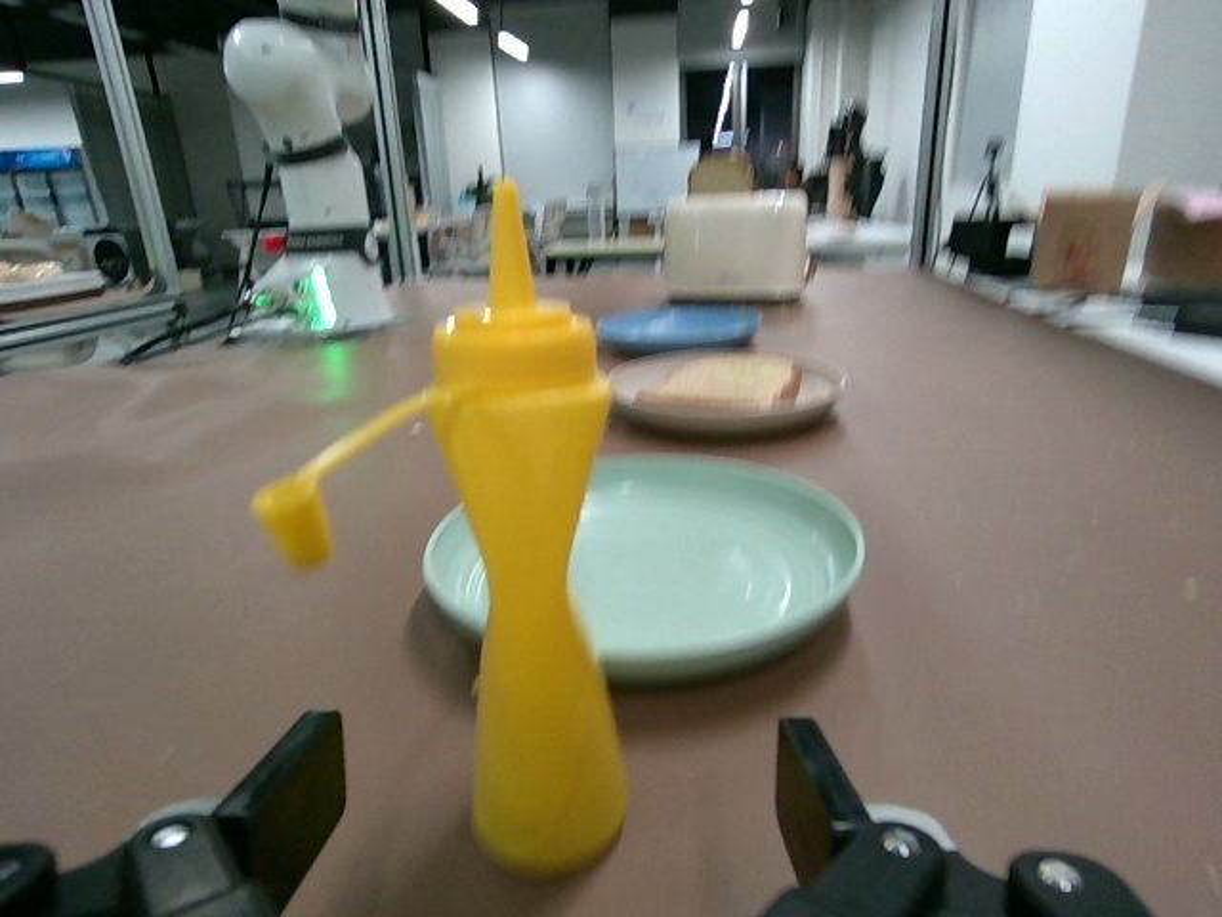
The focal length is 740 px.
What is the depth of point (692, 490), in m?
0.419
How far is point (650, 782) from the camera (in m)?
0.229
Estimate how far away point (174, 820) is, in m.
0.106
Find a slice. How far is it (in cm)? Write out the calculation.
Location: (718, 381)
Endpoints: (661, 382), (800, 382)
Span in pixels = 800 - 661 = 139 px
Real span ≈ 11.6 cm
Depth = focal length × real span / span in pixels = 740 × 11.6 / 139 = 61.8 cm
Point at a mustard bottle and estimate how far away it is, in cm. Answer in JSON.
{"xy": [516, 402], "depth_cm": 15.1}
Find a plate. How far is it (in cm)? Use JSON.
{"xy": [711, 562], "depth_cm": 35.1}
